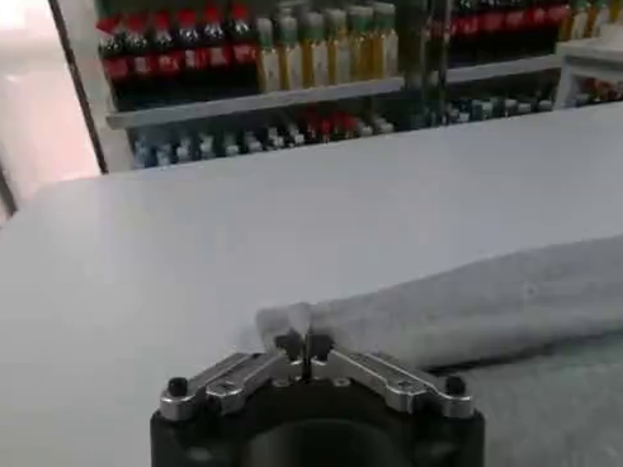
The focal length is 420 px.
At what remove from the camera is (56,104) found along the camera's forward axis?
1.658 m

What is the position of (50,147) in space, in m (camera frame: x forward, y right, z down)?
(1.725, -1.134, -0.372)

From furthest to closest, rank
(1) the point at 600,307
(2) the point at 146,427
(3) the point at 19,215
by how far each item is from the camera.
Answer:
1. (3) the point at 19,215
2. (1) the point at 600,307
3. (2) the point at 146,427

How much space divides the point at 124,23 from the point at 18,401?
1.178 meters

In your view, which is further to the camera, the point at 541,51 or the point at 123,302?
the point at 541,51

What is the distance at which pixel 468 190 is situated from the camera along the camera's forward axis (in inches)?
16.17

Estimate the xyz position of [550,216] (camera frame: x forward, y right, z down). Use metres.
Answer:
(0.360, 0.196, -0.014)

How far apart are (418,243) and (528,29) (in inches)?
53.09

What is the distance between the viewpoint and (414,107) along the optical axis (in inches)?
51.76

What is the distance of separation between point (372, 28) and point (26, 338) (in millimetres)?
1254

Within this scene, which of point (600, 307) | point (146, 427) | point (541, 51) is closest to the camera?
point (146, 427)

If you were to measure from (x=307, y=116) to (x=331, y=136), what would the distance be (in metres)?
0.157

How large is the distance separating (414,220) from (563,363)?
16.7 centimetres

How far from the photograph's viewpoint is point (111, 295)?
0.293 m

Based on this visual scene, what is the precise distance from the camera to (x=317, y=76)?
125.3 cm

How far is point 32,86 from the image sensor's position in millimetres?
1609

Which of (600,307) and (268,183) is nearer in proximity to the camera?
(600,307)

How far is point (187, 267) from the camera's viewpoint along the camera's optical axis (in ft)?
1.051

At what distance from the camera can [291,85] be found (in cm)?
124.7

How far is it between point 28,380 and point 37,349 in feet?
0.085

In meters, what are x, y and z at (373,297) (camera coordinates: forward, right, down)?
(0.272, 0.039, 0.041)

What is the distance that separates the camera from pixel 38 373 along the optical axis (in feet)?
0.747

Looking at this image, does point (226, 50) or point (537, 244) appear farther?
point (226, 50)
